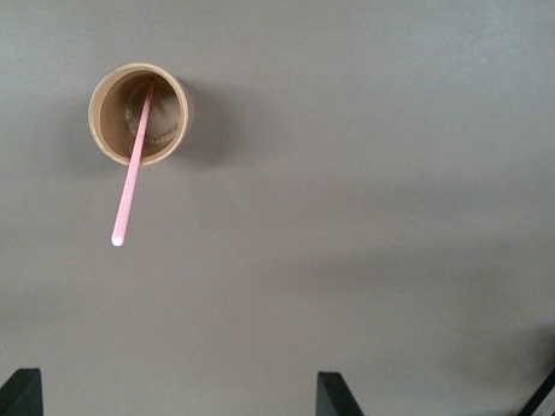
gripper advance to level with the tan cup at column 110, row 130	10.3 inches
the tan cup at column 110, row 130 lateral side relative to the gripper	left
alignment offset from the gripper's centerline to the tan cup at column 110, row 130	left 3.1 inches / up 4.0 inches
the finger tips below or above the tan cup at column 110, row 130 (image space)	below
